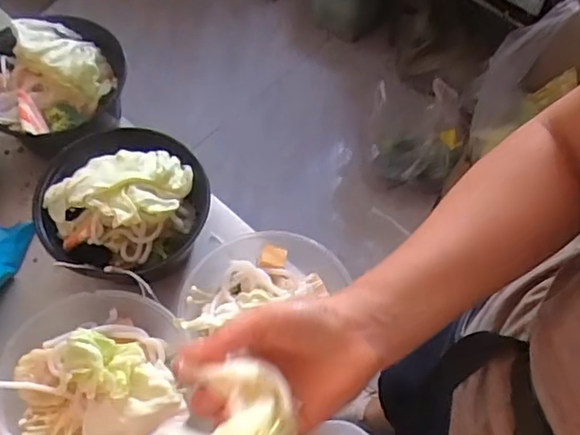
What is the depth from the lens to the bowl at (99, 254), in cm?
56.3
